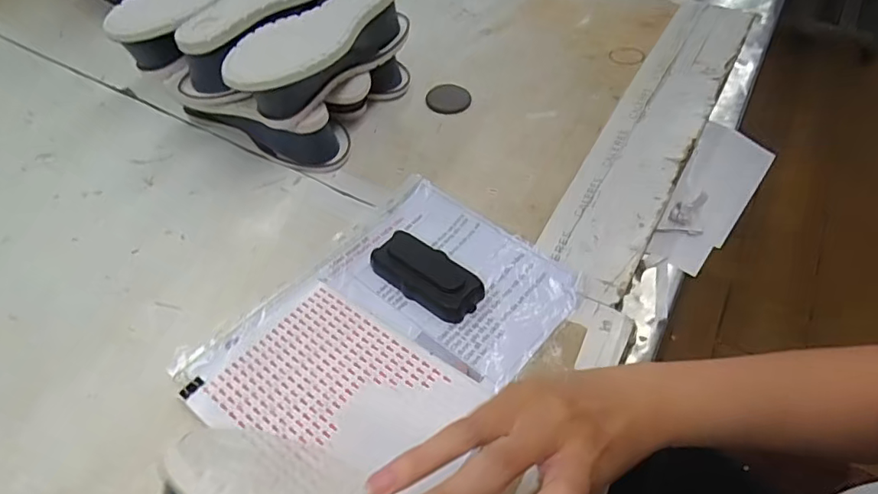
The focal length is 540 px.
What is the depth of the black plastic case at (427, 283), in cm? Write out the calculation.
Edges: (380, 246), (475, 311)
True span ≈ 10.6 cm
Span in the image = √((475 - 380)² + (311 - 246)²) = 115 px
Depth = focal length · true span / span in the image = 540 · 10.6 / 115 = 49.8 cm
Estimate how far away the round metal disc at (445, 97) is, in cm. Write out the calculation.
Edges: (425, 99), (471, 99)
True span ≈ 6.1 cm
Span in the image = 471 - 425 = 46 px
Depth = focal length · true span / span in the image = 540 · 6.1 / 46 = 71.6 cm
